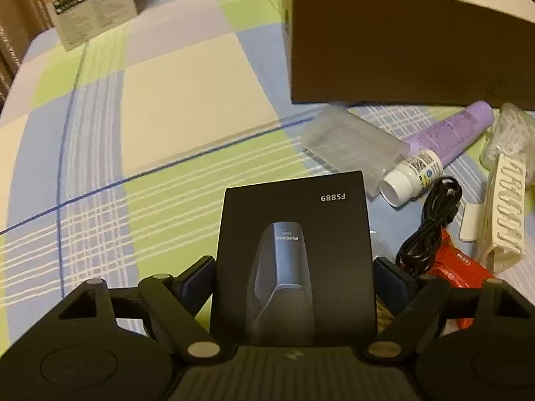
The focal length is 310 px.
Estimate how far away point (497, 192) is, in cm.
18.3
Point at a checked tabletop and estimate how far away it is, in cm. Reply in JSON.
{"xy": [158, 97], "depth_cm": 28.5}
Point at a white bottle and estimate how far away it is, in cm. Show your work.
Pixel: (415, 176)
Edges: (399, 163), (424, 192)
Span in pixels = sqrt((424 - 399)**2 + (192 - 163)**2) = 38 px
True span ~ 2.8 cm
Distance from the camera = focal length * true span / span in pixels = 310 * 2.8 / 38 = 22.8 cm
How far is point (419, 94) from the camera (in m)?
0.274
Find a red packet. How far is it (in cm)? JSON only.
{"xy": [461, 271], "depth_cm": 16.4}
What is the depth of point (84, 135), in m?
0.258
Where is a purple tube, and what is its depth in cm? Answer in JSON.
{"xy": [452, 130], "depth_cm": 24.5}
